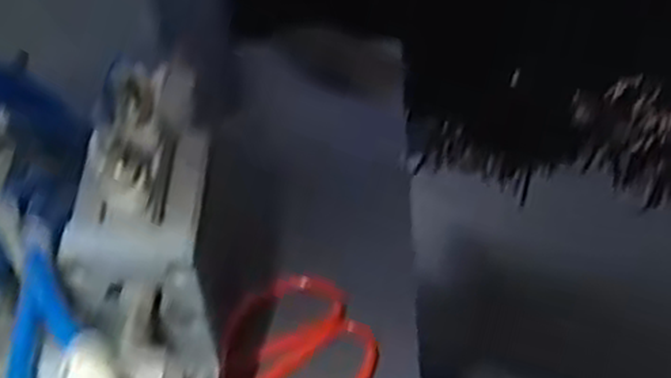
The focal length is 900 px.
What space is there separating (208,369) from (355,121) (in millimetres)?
228

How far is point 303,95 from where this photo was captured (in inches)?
20.93

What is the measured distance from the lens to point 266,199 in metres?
0.508

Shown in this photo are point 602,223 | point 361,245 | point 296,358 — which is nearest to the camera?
point 296,358

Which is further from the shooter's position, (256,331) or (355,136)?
(355,136)

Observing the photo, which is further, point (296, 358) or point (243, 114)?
point (243, 114)

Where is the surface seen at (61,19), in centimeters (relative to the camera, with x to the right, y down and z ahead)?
(-21.6, -13.3, 69.7)

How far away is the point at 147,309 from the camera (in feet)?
0.994

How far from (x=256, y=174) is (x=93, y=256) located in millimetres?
229

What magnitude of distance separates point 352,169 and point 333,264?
0.063 metres

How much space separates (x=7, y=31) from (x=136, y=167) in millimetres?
488

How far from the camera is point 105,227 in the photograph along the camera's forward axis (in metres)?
0.290

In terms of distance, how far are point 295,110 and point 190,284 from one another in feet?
0.791

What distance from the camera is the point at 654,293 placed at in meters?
1.339

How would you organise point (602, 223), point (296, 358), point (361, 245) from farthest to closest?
point (602, 223), point (361, 245), point (296, 358)

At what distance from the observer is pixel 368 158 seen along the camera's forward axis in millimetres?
525

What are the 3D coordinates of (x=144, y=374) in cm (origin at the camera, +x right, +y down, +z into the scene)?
(-5.5, 5.3, 25.6)

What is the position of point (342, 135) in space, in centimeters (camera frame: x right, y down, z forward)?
(0.4, -3.1, 53.0)

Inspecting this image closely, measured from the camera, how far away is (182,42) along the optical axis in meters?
0.511

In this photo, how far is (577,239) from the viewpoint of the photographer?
1.303 m

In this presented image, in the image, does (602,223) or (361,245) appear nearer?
(361,245)

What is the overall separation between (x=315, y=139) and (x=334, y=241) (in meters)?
0.064

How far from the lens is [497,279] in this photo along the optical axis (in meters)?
1.299
